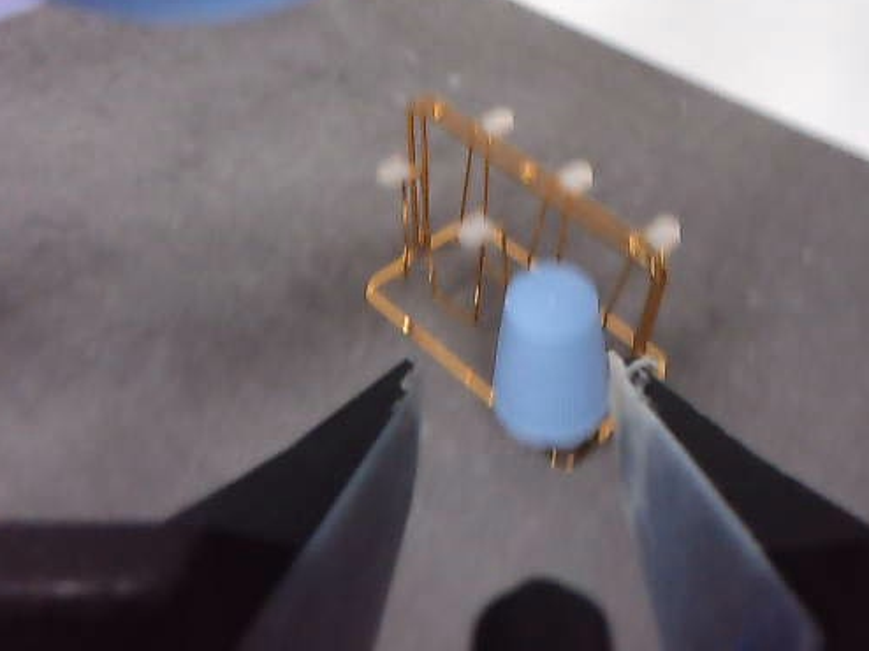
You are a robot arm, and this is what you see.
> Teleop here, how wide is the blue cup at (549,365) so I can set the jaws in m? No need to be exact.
0.07
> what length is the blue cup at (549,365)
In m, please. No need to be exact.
0.12
